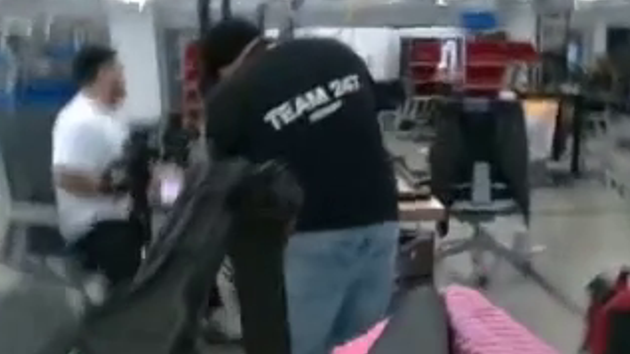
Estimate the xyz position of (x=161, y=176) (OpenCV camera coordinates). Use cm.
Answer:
(-51.9, 0.0, 229.1)

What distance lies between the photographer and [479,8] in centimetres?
414.2

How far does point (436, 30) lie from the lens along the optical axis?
4135 mm

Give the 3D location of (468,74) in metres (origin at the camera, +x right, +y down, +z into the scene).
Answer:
(1.011, -0.669, 4.187)

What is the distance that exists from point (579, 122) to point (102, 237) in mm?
3262

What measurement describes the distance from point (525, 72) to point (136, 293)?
163.36 inches

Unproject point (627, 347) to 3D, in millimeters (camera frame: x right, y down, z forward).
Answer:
(1228, 667, 2380)

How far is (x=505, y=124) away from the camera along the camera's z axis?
3.13m

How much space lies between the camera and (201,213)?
48.5 centimetres

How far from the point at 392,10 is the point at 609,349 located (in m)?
2.53

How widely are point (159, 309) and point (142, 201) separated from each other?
193.5 cm

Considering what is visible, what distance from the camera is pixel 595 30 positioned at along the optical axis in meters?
4.15

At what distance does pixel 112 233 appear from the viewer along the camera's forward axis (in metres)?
2.25

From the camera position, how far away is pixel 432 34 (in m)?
4.13

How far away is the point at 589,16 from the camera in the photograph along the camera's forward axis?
13.634 feet

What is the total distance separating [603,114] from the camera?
4.21 m
